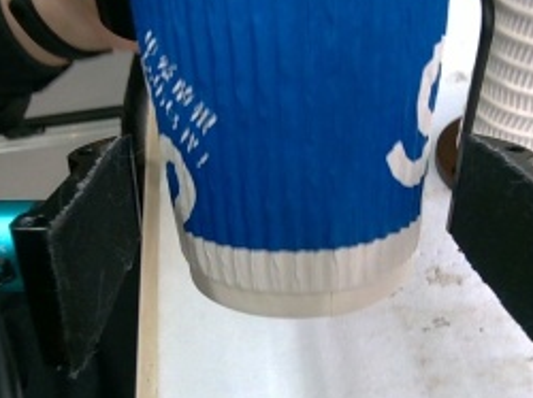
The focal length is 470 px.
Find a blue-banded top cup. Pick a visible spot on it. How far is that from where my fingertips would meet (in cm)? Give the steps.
Where the fingertips would meet: pixel (295, 215), depth ≈ 11.2 cm
Blue-banded top cup: pixel (291, 24), depth ≈ 8.6 cm
Forward = object depth − fingertip depth = 8.6 − 11.2 = -2.6 cm
Right of the fingertips ≈ -0.3 cm
Down from the fingertips ≈ -3.7 cm
Distance = √(forward² + right² + down²) = √((-2.6)² + (-0.3)² + (-3.7)²) = 4.5 cm
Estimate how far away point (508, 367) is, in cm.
23.9
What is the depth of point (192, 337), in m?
0.27
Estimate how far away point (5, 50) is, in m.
0.28
